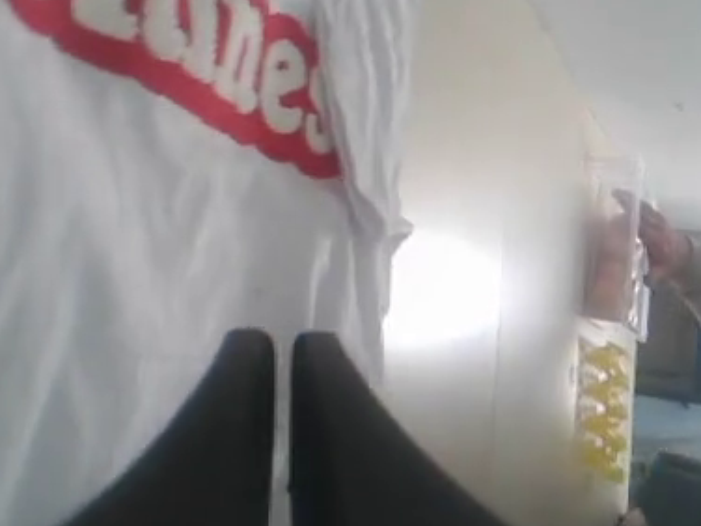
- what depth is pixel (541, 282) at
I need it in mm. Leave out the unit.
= 980
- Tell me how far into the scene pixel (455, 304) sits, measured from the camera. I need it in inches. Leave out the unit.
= 27.7
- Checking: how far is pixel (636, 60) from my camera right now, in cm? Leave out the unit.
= 104.5
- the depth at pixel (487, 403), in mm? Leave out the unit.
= 795
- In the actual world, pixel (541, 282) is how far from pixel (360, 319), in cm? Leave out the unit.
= 53.6
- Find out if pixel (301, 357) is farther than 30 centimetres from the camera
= No.
